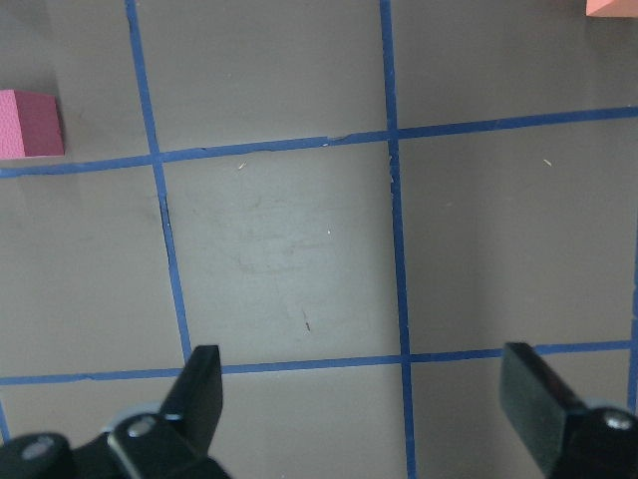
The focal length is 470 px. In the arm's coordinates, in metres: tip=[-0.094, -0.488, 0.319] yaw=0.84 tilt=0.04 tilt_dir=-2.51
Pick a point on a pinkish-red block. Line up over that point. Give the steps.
Pinkish-red block: pixel (30, 124)
Where the gripper would land: (358, 213)
Gap right in the picture ~ -0.305 m
Gap up in the picture ~ 0.093 m
Picture right, in the arm's axes = (cos(yaw), sin(yaw)) = (cos(0.84), sin(0.84)) = (0.667, 0.745)
Picture up, in the arm's axes = (-sin(yaw), cos(yaw)) = (-0.745, 0.667)
Move = gap right * picture right + gap up * picture up = -0.305 * (0.667, 0.745) + 0.093 * (-0.745, 0.667) = (-0.273, -0.165) m
Target = tip + move = (-0.094, -0.488) + (-0.273, -0.165) = (-0.367, -0.653) m
Length of the move = sqrt((-0.273)**2 + (-0.165)**2) = 0.319 m
Lined up to begin with (within 0.02 m)? 0.319 >= 0.02, so no
